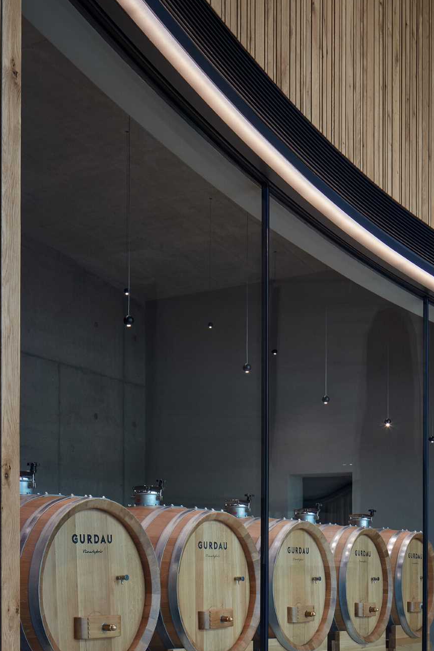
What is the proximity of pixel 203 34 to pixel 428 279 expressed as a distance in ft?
11.1

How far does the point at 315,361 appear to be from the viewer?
559 cm

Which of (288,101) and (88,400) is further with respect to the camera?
(288,101)

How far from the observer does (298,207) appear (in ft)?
18.4

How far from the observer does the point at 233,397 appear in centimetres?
472

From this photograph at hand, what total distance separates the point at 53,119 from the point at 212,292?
54.4 inches

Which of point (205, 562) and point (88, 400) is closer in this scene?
point (88, 400)

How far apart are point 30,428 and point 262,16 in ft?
7.65

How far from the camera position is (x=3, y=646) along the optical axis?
9.11 ft

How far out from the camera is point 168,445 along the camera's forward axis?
13.1ft

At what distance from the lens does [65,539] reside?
377 cm

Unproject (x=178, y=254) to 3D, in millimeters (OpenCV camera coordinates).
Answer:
(-148, -273, 4212)

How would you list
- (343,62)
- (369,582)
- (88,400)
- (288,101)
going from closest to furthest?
(88,400) → (288,101) → (343,62) → (369,582)

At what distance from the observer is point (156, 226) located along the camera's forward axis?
412 centimetres

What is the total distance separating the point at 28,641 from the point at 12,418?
1.13 m

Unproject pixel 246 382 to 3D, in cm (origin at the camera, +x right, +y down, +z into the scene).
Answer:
(13, 25, 489)

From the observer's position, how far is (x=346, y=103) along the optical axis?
562 centimetres

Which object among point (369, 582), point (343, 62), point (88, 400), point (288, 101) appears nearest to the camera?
point (88, 400)

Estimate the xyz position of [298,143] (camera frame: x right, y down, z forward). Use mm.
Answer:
(366, -820, 4898)

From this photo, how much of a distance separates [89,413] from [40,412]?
0.30 meters

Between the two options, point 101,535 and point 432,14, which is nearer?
point 101,535

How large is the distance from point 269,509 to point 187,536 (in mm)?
798

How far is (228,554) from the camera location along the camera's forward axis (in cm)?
492
